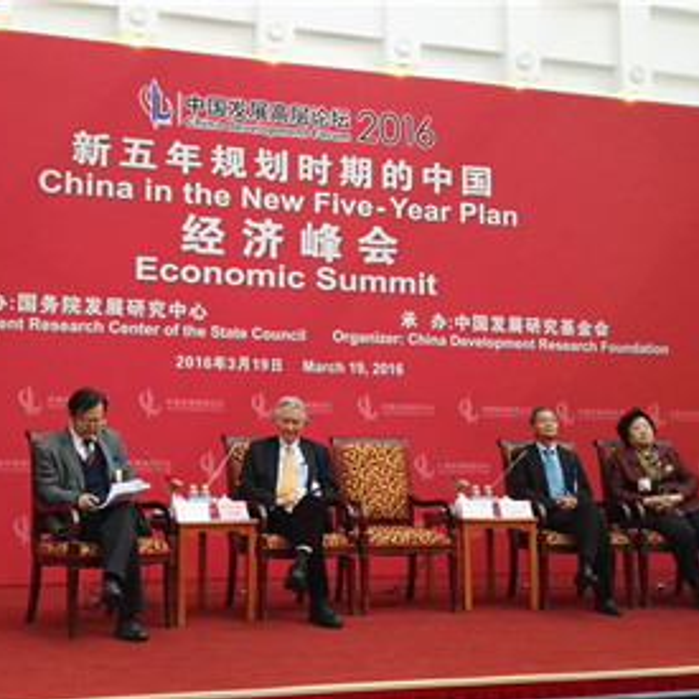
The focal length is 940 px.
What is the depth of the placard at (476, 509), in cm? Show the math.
Opposite edges: (456, 508), (495, 509)
Physical span ≈ 24.1 cm
Span in the image = sqrt((495 - 456)^2 + (509 - 508)^2) = 39 px
Depth = focal length * physical span / span in the image = 940 * 24.1 / 39 = 580.9 cm
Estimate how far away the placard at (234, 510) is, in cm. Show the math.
Opposite edges: (214, 509), (248, 511)
Physical span ≈ 19.2 cm
Span in the image = sqrt((248 - 214)^2 + (511 - 509)^2) = 34 px
Depth = focal length * physical span / span in the image = 940 * 19.2 / 34 = 530.8 cm
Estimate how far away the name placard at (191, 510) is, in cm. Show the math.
Opposite edges: (171, 509), (210, 508)
Physical span ≈ 21.2 cm
Span in the image = sqrt((210 - 171)^2 + (509 - 508)^2) = 39 px
Depth = focal length * physical span / span in the image = 940 * 21.2 / 39 = 511.0 cm
